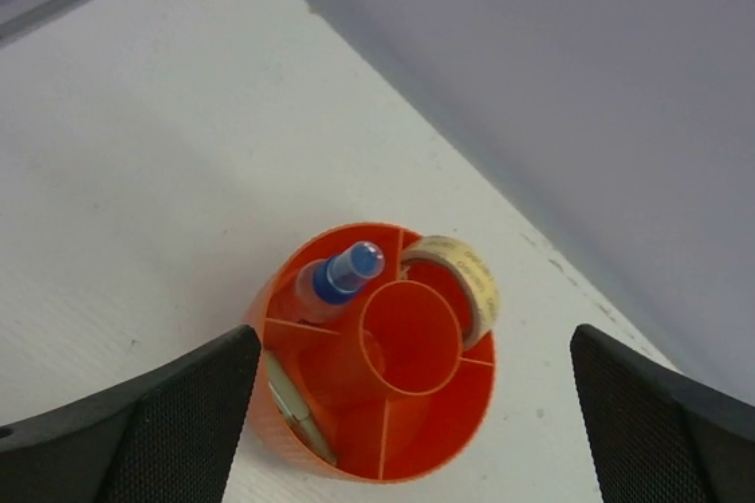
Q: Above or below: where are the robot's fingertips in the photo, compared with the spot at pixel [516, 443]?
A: Above
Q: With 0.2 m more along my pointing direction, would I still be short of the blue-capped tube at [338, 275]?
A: No
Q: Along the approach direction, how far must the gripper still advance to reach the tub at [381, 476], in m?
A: 0.023 m
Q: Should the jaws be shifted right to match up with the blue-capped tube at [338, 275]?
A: No
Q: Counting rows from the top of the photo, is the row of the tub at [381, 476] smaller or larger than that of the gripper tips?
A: Larger
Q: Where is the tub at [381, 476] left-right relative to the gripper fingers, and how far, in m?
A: 0.021 m left
